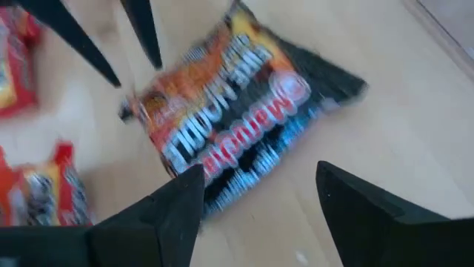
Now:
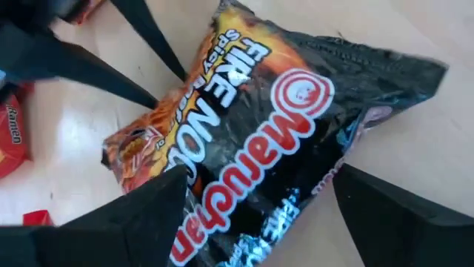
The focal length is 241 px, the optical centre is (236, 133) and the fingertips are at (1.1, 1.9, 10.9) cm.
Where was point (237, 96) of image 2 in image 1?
[249, 84]
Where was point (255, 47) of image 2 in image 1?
[263, 52]
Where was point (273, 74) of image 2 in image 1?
[275, 73]
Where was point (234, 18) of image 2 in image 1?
[244, 21]
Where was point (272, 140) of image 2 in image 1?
[270, 113]
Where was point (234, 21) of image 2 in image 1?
[244, 24]
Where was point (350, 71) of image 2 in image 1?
[318, 77]
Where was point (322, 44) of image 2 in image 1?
[304, 57]
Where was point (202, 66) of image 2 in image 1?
[221, 57]
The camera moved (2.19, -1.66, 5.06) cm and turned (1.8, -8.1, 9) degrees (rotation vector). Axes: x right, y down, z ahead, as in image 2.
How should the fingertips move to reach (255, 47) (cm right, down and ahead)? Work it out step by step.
Same point in image 1: (263, 52)
Lens distortion: small
Without the rotation = (263, 52) rotated by (-1.8, 8.1, -9) degrees = (285, 53)
Parallax in x = 285 - 255 = 30 px
Pixels from centre = 285 - 236 = 49 px
Depth = (focal length * move right - pixels from centre * move ahead) / parallax = (241 * 2.19 - 49 * 5.06) / 30 = (527.79 - 247.94) / 30 = 279.85 / 30 = 9.3 cm
Right of the camera = (x - centre x) * depth / focal length = (255 - 236) * 9.3 / 241 = 0.7 cm
Down from the camera = (y - centre y) * depth / focal length = (47 - 133) * 9.3 / 241 = -3.3 cm
Offset = (right, down, depth) - fingertips = (0.7, -3.3, 9.3) - (1.1, 1.9, 10.9) = (-0.4, -5.2, -1.6) cm
Between the fingers? no
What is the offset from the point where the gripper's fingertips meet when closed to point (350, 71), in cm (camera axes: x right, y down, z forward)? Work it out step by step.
Same point in image 1: (318, 77)
Lens distortion: small
Without the rotation = (318, 77) rotated by (-1.8, 8.1, -9) degrees = (347, 66)
Parallax in y = 66 - 71 = -5 px, too small to triangulate
Estimated depth ≈ 9.1 cm
Right of the camera = (x - centre x) * depth / focal length = (350 - 236) * 9.1 / 241 = 4.3 cm
Down from the camera = (y - centre y) * depth / focal length = (71 - 133) * 9.1 / 241 = -2.3 cm
Offset = (right, down, depth) - fingertips = (4.3, -2.3, 9.1) - (1.1, 1.9, 10.9) = (3.2, -4.2, -1.8) cm
Between the fingers? no
